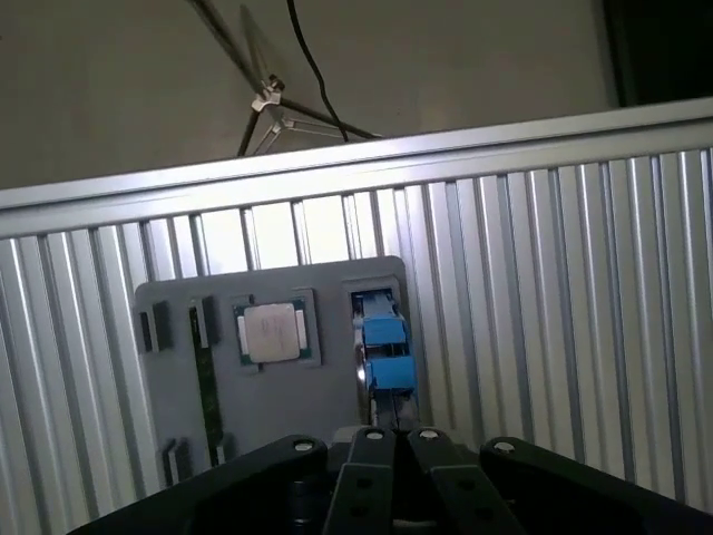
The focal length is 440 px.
- is the small square silver chip @ (270,330) further away than 400 millimeters from cam
- No.
- What's the camera depth reading for point (539,167)? Give it in millimetres.
- ~338 millimeters.
- For point (377,366) and point (357,300), whose distance to the camera is larger?
- Point (357,300).
- How far off is point (664,419) from whoever took this picture? Give it in millimetres.
- ~346 millimeters.
